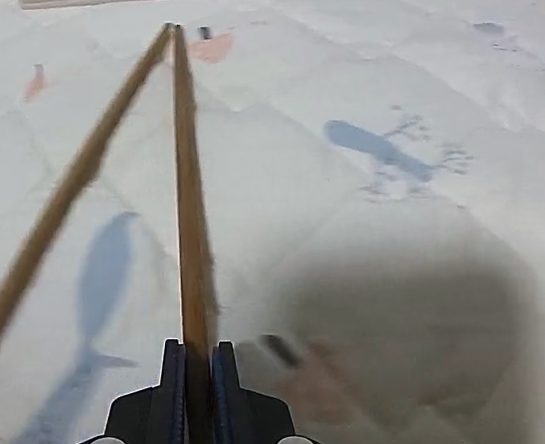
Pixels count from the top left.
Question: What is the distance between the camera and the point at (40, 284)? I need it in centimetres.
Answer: From the lens, the point at (40, 284) is about 14.8 centimetres away.

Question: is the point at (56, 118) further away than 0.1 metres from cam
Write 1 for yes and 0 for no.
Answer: 1

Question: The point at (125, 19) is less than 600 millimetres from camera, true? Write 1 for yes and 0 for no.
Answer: 1

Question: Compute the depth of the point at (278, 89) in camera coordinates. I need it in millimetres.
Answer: The z-distance from the camera to the point at (278, 89) is 214 millimetres.

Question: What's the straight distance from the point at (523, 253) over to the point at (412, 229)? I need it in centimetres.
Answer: From the point at (523, 253) to the point at (412, 229) it is 4.3 centimetres.

